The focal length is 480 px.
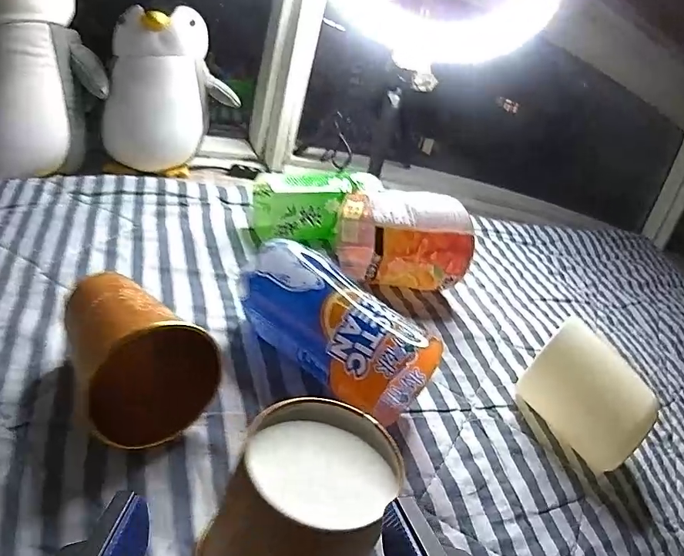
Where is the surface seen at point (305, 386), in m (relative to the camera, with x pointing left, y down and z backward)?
(0.023, 0.068, -0.292)

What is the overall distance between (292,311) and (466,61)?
1.366 feet

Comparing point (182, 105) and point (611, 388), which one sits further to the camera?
point (182, 105)

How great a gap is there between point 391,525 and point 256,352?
212mm

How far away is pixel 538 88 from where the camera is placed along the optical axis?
73.7cm

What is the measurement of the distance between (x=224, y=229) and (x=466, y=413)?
0.27m

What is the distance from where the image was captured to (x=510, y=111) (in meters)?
0.75

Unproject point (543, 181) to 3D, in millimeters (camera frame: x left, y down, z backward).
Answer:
(-391, -200, -854)

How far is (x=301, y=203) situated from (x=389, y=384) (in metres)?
0.22

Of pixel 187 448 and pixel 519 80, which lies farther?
pixel 519 80

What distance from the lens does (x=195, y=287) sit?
0.35 m

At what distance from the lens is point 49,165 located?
1.490 ft

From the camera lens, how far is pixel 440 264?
392 mm

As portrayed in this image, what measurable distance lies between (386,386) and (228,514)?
0.385 ft

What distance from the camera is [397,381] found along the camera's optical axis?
24.2 centimetres

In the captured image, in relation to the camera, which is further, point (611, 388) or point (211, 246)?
point (211, 246)

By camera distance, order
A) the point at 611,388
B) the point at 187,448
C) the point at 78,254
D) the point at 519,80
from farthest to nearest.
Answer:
the point at 519,80 → the point at 78,254 → the point at 611,388 → the point at 187,448

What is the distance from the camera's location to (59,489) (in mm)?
181

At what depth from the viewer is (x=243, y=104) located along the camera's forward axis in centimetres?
63.0

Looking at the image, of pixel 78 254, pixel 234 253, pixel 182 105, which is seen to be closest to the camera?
pixel 78 254

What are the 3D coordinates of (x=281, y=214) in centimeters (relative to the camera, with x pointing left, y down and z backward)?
(5.1, -5.6, -40.8)

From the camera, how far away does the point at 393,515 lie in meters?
0.11

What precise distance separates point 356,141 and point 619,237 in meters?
0.48
